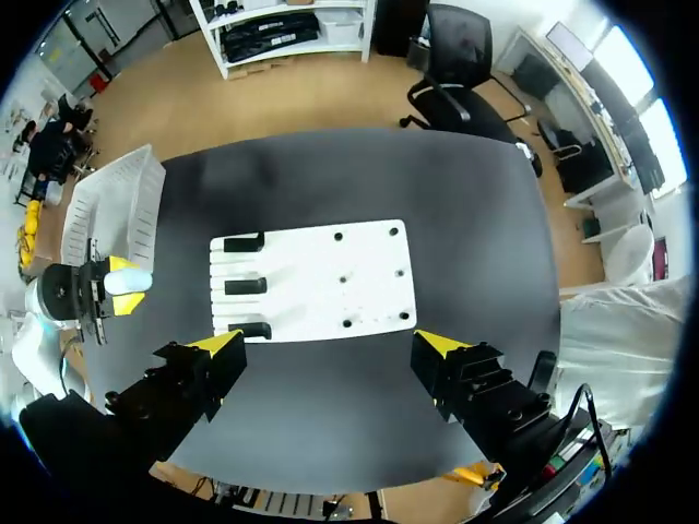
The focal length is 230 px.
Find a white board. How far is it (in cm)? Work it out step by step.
Location: (339, 278)
Opposite edges: (306, 228), (316, 339)
Span in pixels = sqrt((316 - 306)**2 + (339 - 228)**2) = 111 px
True span ~ 15.7 cm
Distance = focal length * true span / span in pixels = 230 * 15.7 / 111 = 32.5 cm
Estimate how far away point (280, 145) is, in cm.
36.3
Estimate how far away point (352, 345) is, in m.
0.307
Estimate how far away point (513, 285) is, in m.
0.324
